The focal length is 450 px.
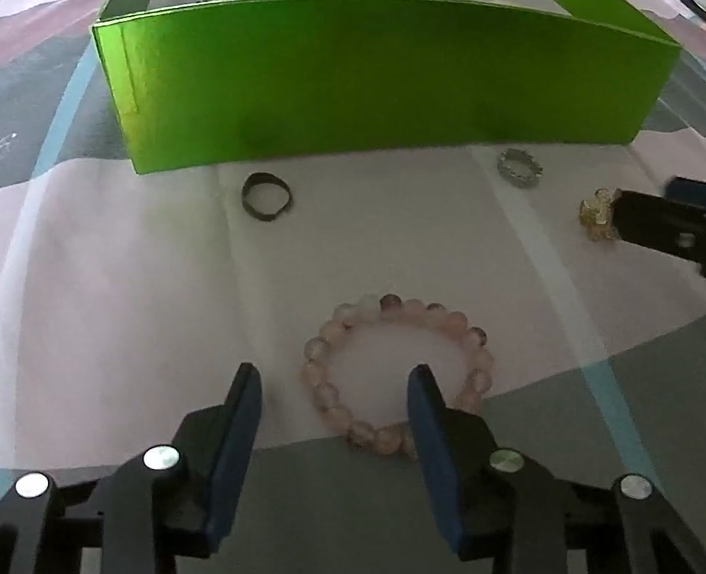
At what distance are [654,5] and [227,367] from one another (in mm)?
757

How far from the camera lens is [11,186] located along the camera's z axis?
16.1 centimetres

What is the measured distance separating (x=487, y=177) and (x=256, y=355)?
128mm

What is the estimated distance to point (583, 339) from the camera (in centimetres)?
15.1

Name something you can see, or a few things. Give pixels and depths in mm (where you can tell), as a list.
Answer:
- dark ring (266, 196)
- green box (375, 79): 158 mm
- pink bead bracelet (397, 372)
- silver ring (520, 167)

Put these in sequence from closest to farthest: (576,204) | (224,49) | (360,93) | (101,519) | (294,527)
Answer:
(101,519), (294,527), (224,49), (360,93), (576,204)

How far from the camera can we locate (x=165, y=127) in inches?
5.99

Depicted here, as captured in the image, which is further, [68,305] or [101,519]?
[68,305]

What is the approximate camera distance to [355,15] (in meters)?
0.132

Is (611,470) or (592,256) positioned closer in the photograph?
(611,470)

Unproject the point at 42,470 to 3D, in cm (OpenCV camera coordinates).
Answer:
(-9.4, 5.8, 10.4)

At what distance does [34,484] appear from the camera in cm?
6.1

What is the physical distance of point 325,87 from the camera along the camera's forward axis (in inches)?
6.13

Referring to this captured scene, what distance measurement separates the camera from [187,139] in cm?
16.0

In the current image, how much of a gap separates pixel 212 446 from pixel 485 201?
14.8cm

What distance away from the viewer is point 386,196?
0.178m

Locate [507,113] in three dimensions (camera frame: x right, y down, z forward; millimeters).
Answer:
(72, -79, 187)

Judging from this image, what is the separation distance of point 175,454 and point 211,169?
5.12 inches
